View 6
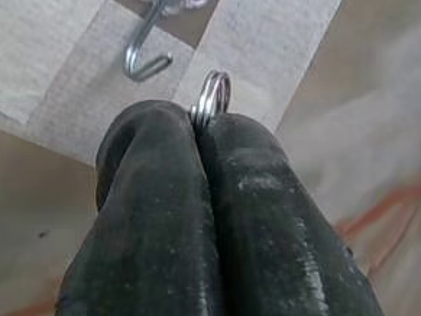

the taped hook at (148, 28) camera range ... 123 millimeters.
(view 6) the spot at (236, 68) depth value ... 141 millimeters.
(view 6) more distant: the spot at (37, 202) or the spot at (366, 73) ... The spot at (366, 73).
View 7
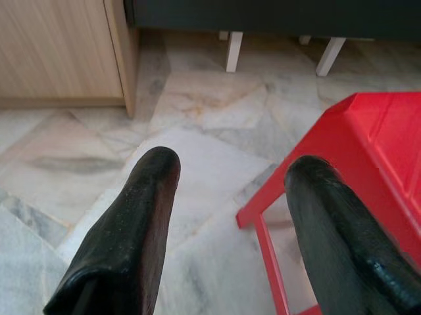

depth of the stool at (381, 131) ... 296 millimeters.
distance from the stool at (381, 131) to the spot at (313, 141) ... 93 millimeters.
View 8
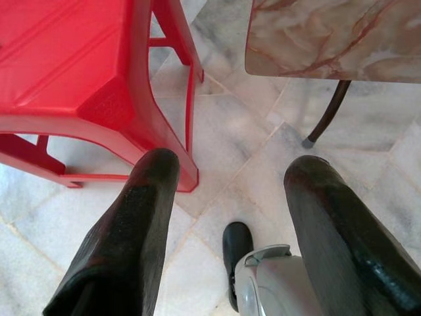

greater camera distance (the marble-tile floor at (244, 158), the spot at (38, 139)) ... The marble-tile floor at (244, 158).
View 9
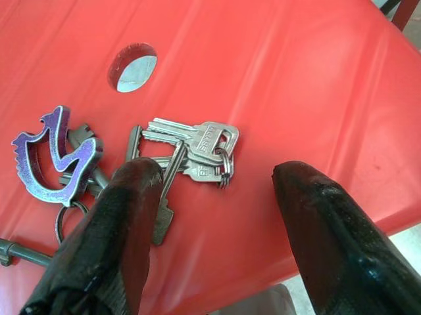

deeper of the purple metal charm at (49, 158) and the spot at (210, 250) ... The purple metal charm at (49, 158).
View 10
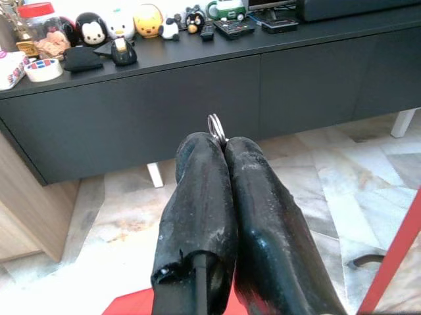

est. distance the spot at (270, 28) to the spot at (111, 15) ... 553 millimeters.
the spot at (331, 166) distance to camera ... 1110 millimeters.
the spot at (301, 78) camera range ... 855 millimeters.
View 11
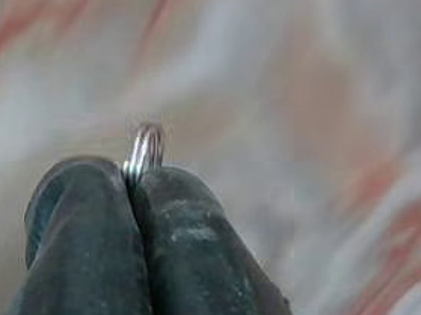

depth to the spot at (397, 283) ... 274 millimeters.
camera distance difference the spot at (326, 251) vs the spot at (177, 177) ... 142 millimeters.
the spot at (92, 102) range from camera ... 165 millimeters.
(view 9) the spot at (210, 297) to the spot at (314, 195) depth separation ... 28 millimeters.
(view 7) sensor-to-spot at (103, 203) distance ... 685 millimeters.
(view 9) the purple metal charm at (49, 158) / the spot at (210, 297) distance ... 108 millimeters.
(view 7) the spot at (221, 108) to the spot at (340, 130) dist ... 648 millimeters.
